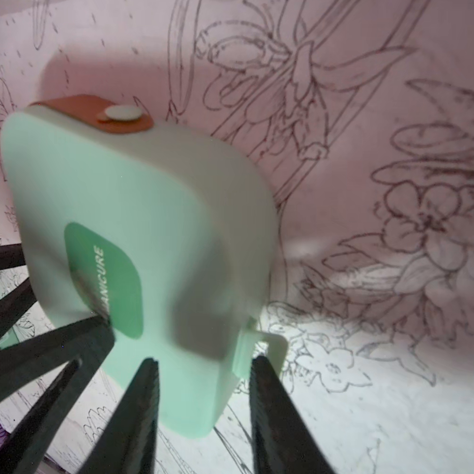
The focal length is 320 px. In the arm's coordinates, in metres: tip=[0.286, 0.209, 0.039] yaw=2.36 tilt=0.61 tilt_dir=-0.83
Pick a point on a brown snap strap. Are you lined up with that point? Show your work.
Brown snap strap: pixel (124, 115)
Where the gripper would land, going straight down: (214, 365)
Error right in the picture ≈ -0.044 m
Error up in the picture ≈ 0.065 m
Picture right, in the arm's axes = (cos(yaw), sin(yaw)) = (cos(2.36), sin(2.36)) = (-0.710, 0.704)
Picture up, in the arm's axes = (-sin(yaw), cos(yaw)) = (-0.704, -0.710)
Move = error right × picture right + error up × picture up = -0.044 × (-0.710, 0.704) + 0.065 × (-0.704, -0.710) = (-0.015, -0.077) m
Target = tip + move = (0.286, 0.209) + (-0.015, -0.077) = (0.271, 0.132) m
Distance to move = √((-0.015)² + (-0.077)²) = 0.078 m
Lined up (within 0.02 m)? 0.078 ≥ 0.02, so no
